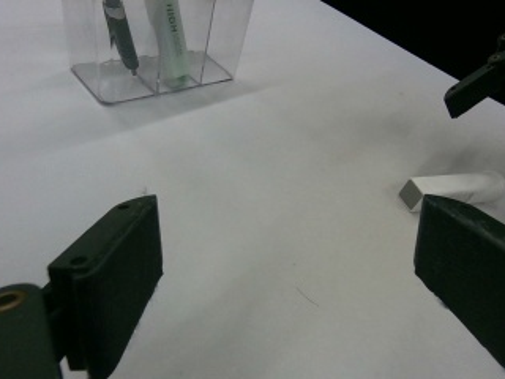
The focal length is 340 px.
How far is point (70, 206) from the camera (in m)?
0.179
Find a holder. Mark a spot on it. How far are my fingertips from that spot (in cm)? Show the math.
Where the fingertips would meet: at (290, 212), depth ≈ 11.4 cm
Holder: at (153, 48), depth ≈ 23.7 cm
Ahead = object depth − fingertip depth = 23.7 − 11.4 = 12.3 cm
Right of the fingertips ≈ -8.4 cm
Down from the fingertips ≈ -10.6 cm
Distance = √(ahead² + right² + down²) = √(12.3² + (-8.4)² + (-10.6)²) = 18.3 cm
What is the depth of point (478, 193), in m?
0.262
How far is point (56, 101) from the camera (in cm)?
23.3
